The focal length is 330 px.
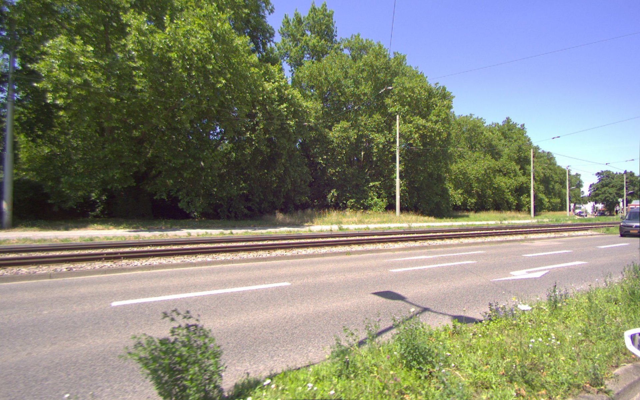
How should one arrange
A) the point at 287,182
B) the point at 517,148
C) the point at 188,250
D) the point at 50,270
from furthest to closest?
the point at 517,148, the point at 287,182, the point at 188,250, the point at 50,270

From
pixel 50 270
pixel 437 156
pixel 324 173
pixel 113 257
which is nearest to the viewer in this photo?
pixel 50 270

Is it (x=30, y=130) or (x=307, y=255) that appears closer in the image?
(x=307, y=255)

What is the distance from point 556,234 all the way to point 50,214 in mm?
34637

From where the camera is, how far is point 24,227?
16.9m

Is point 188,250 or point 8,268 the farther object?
point 188,250

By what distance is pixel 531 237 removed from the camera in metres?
18.1

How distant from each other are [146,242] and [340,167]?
24756 millimetres

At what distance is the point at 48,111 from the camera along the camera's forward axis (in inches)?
794

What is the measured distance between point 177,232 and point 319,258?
9.57 metres

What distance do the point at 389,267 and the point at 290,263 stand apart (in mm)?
2825

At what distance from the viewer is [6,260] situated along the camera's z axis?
8.90m

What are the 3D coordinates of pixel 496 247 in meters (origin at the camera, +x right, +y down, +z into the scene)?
(6.97, 1.74, 13.13)

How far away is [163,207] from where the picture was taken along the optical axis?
34075 mm

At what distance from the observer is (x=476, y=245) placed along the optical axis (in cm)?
1421

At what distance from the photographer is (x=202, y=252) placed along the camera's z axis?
10.2 m

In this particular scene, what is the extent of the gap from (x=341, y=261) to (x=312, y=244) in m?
2.96

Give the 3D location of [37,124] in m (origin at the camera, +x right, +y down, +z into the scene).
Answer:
(-18.77, -4.95, 21.63)

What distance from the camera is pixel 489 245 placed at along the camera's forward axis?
14.4 m

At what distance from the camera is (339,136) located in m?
34.5

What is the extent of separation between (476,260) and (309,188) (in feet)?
107

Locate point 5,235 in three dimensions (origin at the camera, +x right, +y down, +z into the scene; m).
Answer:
(-13.66, 1.38, 14.13)

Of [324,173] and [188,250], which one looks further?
[324,173]
